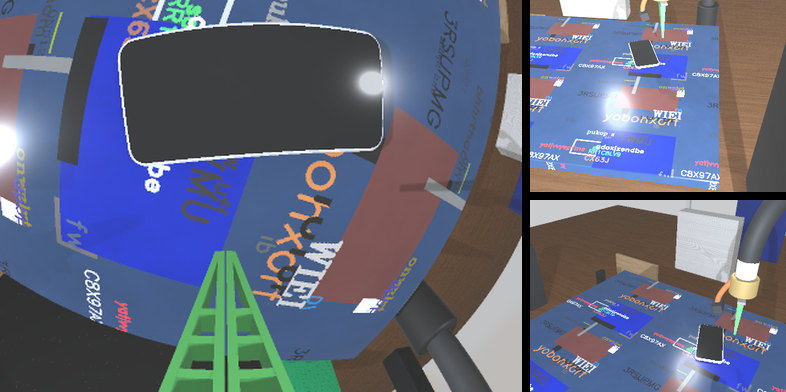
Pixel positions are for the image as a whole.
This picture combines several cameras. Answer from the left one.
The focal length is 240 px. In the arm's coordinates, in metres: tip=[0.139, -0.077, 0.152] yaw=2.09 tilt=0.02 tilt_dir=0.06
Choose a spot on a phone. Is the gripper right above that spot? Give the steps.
Phone: at (251, 92)
Where the gripper would land: (226, 191)
Offset right in the picture: about 0.014 m
Offset up in the picture: about 0.060 m
Picture right, in the arm's axes = (cos(yaw), sin(yaw)) = (cos(2.09), sin(2.09)) = (-0.496, 0.868)
Picture up, in the arm's axes = (-sin(yaw), cos(yaw)) = (-0.868, -0.496)
Move = offset right * picture right + offset up * picture up = 0.014 * (-0.496, 0.868) + 0.060 * (-0.868, -0.496) = (-0.059, -0.018) m
Target = tip + move = (0.139, -0.077) + (-0.059, -0.018) = (0.080, -0.095) m
Distance to move = sqrt((-0.059)^2 + (-0.018)^2) = 0.062 m
Lined up (within 0.02 m)? 0.062 >= 0.02, so no
